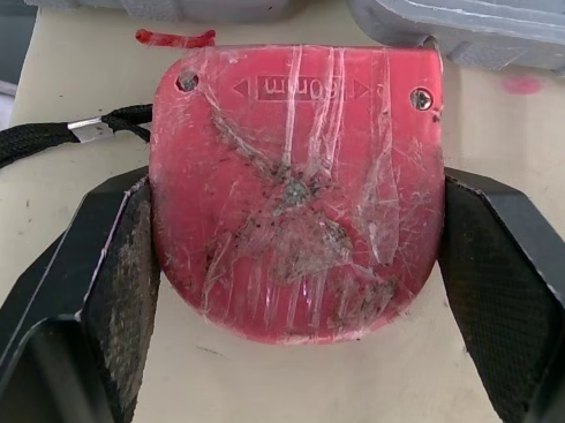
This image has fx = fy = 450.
Question: I'm about to grab the red tape measure. How wide is it?
Options: 1.1 inches | 3.2 inches | 1.6 inches | 2.3 inches
Answer: 2.3 inches

Question: Range to the red tape measure?
Options: 1.8 inches | 3.4 inches | 6.2 inches
Answer: 3.4 inches

